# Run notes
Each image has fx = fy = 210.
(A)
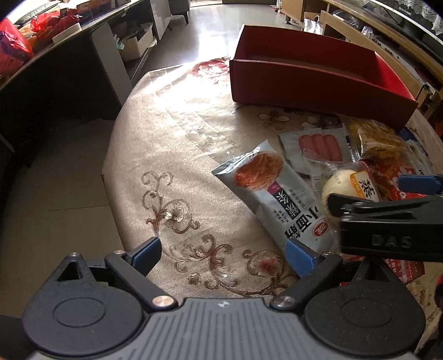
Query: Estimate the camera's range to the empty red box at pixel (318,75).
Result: 194 mm.
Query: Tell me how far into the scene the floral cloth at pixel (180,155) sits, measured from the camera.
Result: 226 mm.
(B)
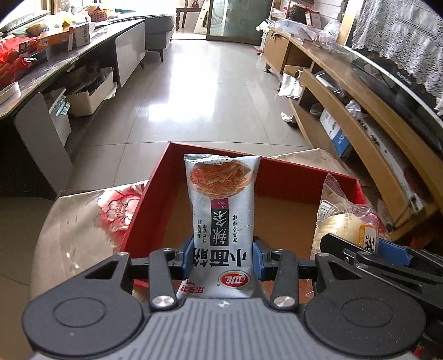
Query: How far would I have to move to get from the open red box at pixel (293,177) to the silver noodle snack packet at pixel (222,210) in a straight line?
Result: 161 mm.
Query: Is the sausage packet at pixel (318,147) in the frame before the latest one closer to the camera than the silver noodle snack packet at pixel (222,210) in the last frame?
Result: No.
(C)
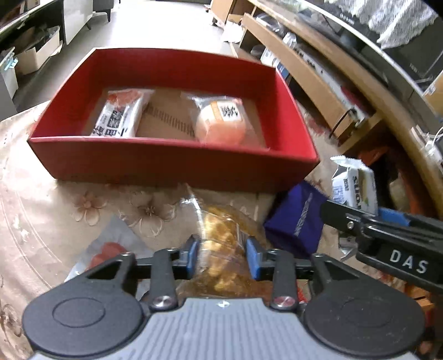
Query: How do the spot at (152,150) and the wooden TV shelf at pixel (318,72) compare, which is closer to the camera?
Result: The spot at (152,150).
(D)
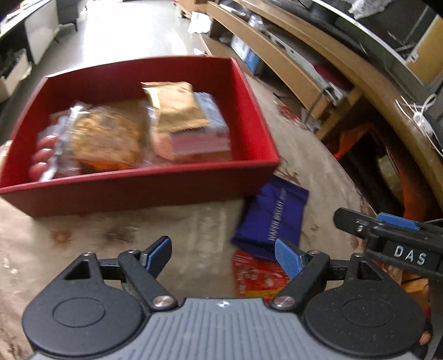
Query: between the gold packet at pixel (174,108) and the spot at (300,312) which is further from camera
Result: The gold packet at pixel (174,108).
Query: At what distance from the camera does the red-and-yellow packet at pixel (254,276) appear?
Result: 190 mm.
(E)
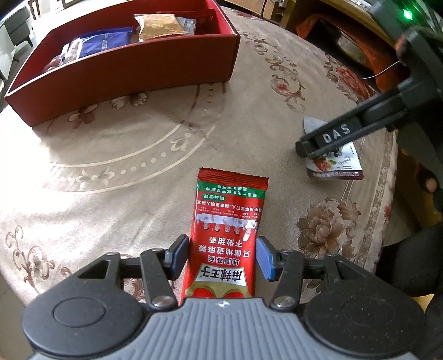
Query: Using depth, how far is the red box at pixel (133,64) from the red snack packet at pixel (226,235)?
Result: 179 mm.
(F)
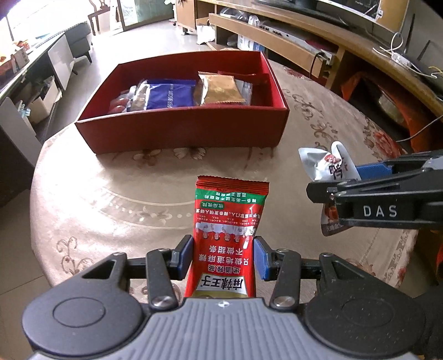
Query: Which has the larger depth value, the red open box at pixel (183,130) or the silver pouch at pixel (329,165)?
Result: The red open box.
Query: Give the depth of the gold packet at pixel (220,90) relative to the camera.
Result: 223 mm.
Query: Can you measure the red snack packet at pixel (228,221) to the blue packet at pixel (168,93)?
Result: 203 mm.
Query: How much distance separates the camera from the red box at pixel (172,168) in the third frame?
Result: 170 mm.
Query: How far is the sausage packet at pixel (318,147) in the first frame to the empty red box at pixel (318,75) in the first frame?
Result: 88 mm.
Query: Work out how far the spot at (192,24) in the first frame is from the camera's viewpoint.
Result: 1192 mm.
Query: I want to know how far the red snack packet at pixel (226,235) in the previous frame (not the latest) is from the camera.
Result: 144 mm.
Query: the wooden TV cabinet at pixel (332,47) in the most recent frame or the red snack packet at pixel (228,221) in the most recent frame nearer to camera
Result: The red snack packet.
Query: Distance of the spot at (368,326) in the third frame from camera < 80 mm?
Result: Yes.
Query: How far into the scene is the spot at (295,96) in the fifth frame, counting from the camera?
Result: 224 mm.
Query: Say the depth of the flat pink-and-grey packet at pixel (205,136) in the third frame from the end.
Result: 178 mm.
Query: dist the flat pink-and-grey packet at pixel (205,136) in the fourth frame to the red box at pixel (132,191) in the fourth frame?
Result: 78 mm.
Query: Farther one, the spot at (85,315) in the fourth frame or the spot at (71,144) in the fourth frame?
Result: The spot at (71,144) in the fourth frame.
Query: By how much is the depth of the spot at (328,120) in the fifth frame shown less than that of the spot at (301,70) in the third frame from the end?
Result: 115 mm.
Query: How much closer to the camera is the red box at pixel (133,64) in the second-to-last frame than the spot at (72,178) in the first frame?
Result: 376 mm.
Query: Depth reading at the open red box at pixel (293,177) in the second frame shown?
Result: 264 mm.
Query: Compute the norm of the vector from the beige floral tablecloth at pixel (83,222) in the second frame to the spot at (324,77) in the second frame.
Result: 817 mm.
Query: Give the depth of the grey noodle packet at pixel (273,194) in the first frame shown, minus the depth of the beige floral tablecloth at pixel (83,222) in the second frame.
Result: -58 mm.
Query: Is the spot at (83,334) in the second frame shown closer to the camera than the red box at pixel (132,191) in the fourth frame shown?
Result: Yes.
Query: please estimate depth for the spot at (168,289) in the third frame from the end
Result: 169 mm.
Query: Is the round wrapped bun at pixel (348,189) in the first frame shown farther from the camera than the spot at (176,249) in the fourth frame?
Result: No.
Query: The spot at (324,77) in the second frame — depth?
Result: 604 mm.
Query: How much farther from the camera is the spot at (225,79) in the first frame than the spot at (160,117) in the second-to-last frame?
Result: 101 mm.
